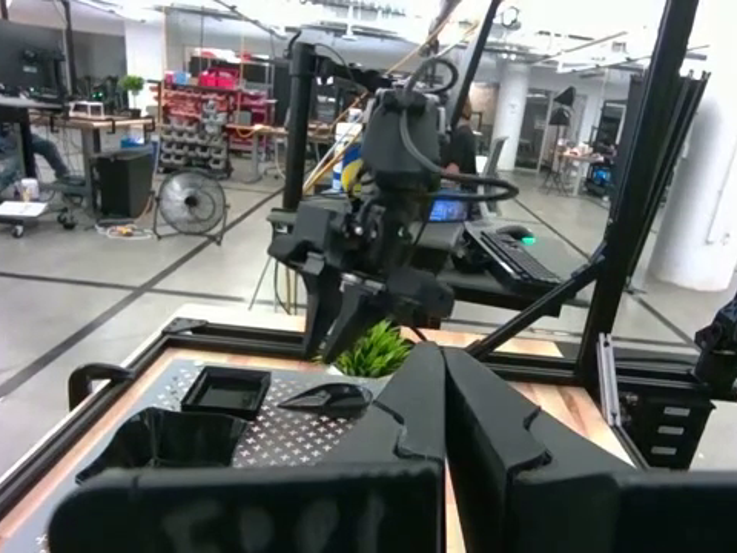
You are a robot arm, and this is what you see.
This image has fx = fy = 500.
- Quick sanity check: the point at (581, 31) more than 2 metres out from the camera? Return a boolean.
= True
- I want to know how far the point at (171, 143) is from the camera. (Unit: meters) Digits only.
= 4.07
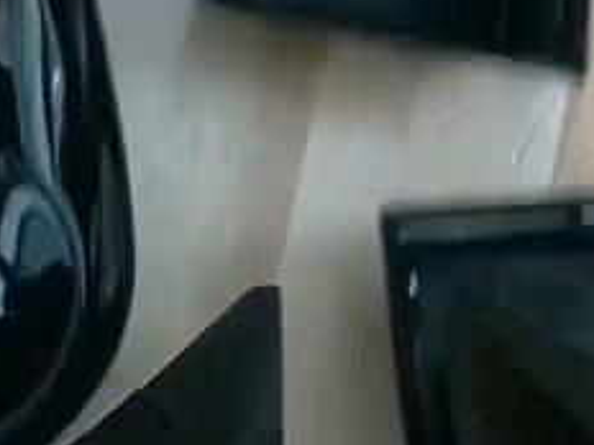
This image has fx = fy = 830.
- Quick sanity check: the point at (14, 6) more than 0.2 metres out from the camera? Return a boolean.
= False
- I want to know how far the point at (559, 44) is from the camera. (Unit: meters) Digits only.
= 0.13
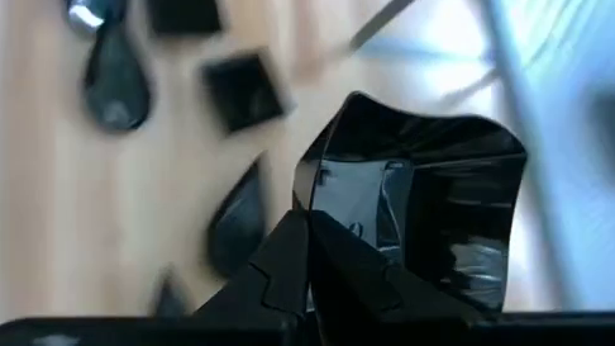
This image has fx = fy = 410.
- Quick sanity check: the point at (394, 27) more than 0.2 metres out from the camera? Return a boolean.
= True
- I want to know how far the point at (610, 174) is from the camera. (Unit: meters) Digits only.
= 0.27
